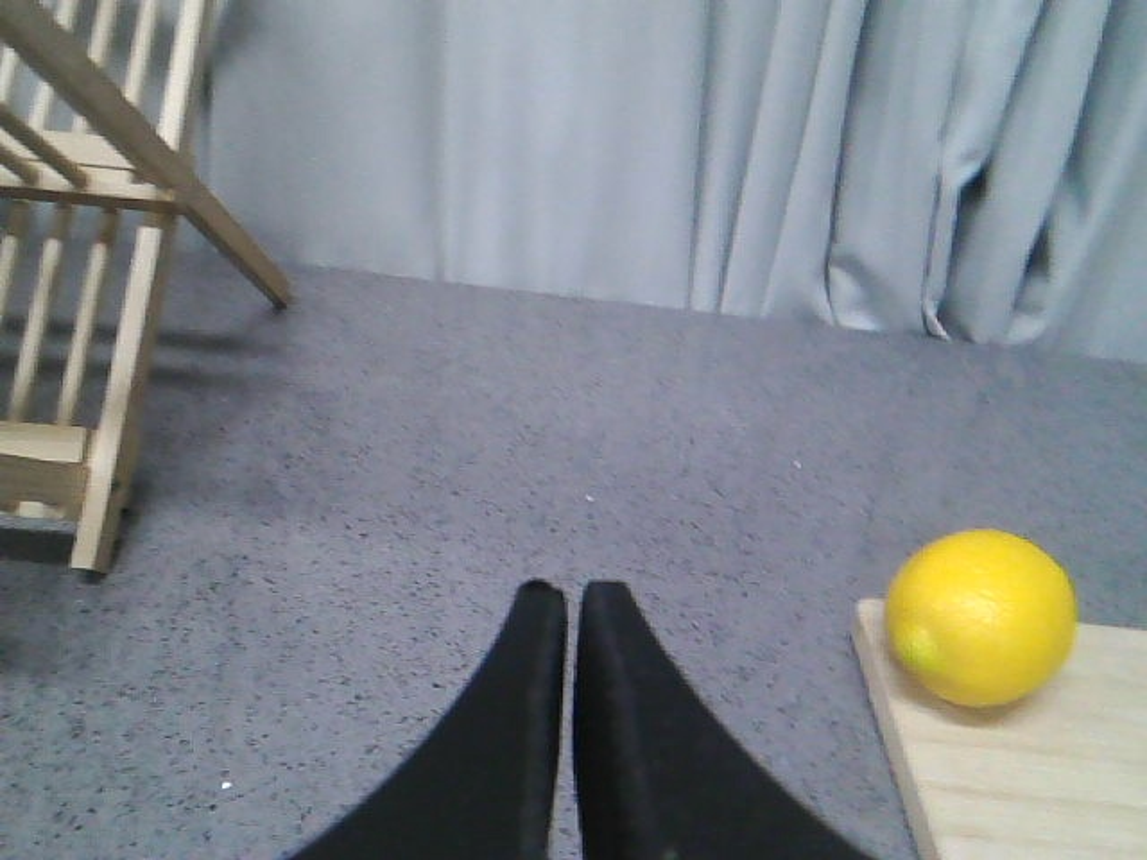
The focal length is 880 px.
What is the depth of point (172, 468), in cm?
47.6
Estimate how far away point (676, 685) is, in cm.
8.2
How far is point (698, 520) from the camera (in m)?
0.483
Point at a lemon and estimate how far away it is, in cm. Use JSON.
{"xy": [981, 604], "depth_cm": 34.2}
